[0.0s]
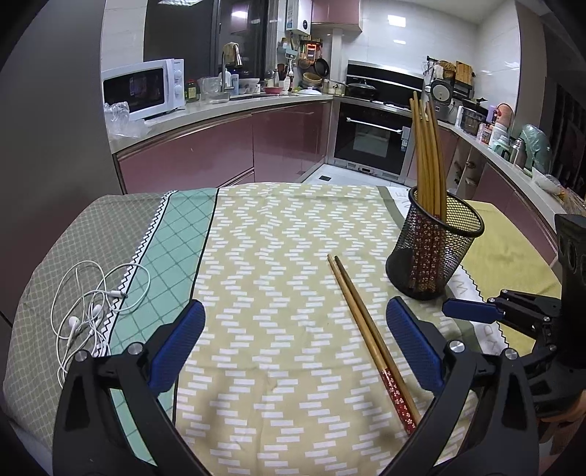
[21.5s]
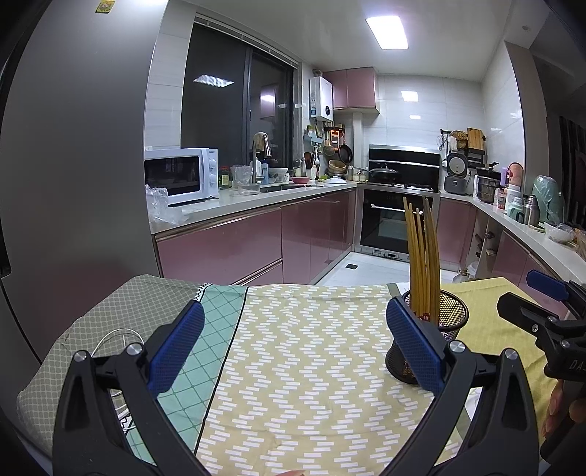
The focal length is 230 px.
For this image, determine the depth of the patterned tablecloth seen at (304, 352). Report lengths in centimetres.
28.9 cm.
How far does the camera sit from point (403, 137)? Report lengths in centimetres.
236.4 cm.
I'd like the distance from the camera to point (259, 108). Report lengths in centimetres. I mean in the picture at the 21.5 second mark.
184.1 cm.
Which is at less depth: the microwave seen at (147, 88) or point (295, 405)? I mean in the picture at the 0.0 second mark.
Point (295, 405).
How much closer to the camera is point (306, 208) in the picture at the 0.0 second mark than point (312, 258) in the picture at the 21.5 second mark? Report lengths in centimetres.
136.4 cm.
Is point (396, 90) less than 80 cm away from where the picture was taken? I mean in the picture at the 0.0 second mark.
Nope.
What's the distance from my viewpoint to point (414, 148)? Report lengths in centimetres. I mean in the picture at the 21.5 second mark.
228.7 cm.
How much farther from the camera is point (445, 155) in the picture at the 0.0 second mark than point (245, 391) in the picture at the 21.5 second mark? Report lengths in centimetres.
150.2 cm.
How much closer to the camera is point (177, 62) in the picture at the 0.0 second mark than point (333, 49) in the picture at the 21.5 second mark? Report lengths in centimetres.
109.8 cm.
